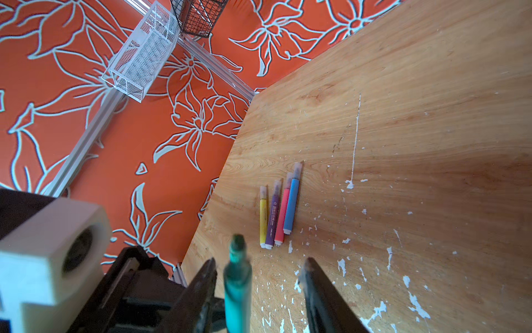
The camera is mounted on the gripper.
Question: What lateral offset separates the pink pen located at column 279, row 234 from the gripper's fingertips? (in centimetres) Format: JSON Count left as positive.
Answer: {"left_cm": -3.9}

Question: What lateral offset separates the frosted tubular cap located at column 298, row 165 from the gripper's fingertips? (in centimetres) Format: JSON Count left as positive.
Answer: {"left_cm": -8.4}

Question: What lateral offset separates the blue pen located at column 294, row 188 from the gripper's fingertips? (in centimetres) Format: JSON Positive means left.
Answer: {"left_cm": -7.2}

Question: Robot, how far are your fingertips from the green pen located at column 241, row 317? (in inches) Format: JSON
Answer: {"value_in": 1.2}

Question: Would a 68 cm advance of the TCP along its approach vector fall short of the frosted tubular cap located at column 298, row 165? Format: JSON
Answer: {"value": false}

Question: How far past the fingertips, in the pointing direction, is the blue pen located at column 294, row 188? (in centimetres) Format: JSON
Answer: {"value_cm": 24.1}

